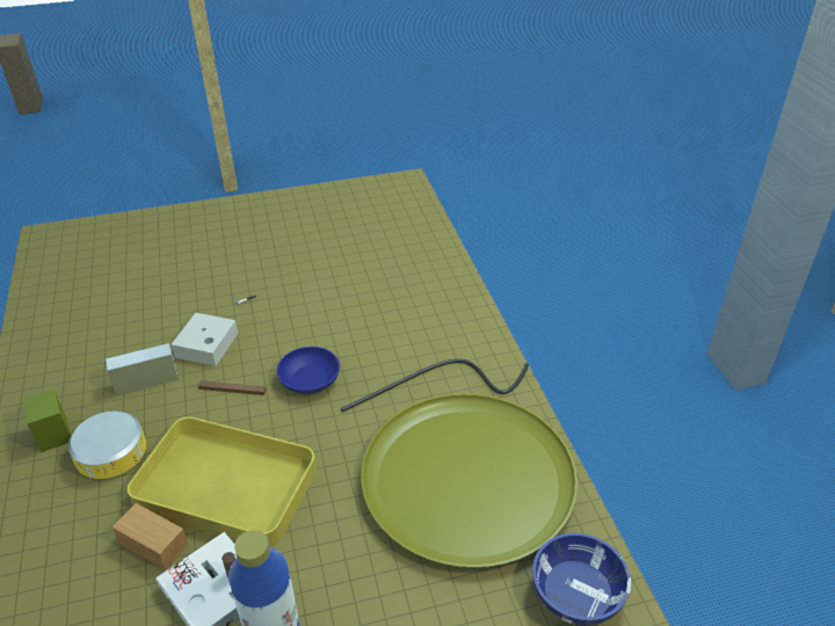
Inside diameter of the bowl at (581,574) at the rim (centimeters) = 9.2 centimeters
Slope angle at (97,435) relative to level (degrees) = 0 deg
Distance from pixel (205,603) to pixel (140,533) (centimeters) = 11.2 centimeters
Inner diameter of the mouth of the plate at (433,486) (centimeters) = 24.7 centimeters
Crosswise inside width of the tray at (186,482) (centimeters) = 12.5 centimeters
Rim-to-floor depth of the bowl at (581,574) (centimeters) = 2.9 centimeters
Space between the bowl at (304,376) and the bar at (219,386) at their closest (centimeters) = 2.1 centimeters
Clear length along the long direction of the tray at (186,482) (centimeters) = 18.5 centimeters
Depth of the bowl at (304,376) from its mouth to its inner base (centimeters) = 1.9 centimeters
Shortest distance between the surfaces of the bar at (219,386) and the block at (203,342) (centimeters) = 3.6 centimeters
